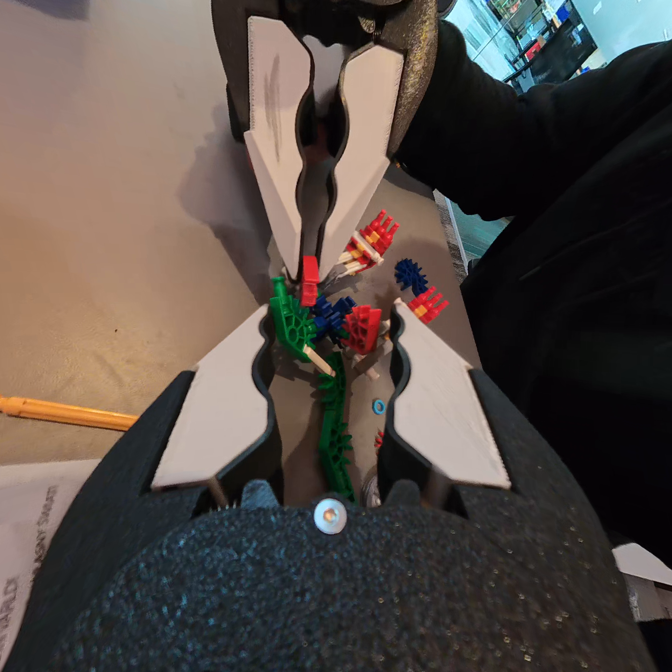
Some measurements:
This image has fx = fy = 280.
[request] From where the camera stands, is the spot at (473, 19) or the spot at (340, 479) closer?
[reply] The spot at (340, 479)
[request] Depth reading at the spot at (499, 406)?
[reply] About 7.8 cm
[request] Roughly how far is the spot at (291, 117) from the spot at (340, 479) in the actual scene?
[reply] About 17.5 cm
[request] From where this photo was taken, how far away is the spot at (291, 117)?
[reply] About 11.9 cm
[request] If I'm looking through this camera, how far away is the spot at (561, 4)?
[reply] About 332.6 cm
